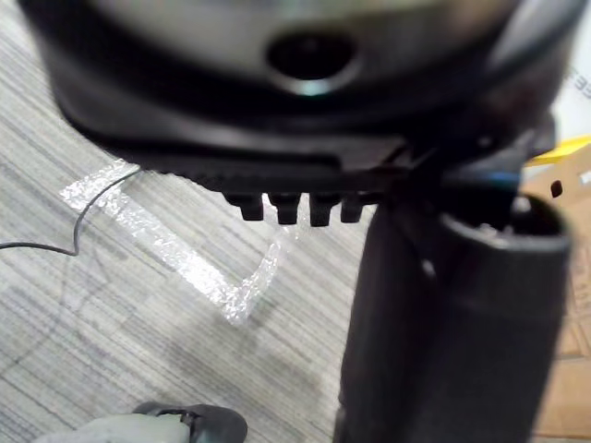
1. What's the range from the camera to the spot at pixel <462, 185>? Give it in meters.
0.047 meters
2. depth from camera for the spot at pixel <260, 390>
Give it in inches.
22.4 inches
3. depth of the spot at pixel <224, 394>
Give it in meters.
0.542 meters
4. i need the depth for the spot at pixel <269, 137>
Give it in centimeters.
4.8 centimeters
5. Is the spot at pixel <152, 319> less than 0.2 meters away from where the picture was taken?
no
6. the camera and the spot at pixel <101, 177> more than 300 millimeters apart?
yes
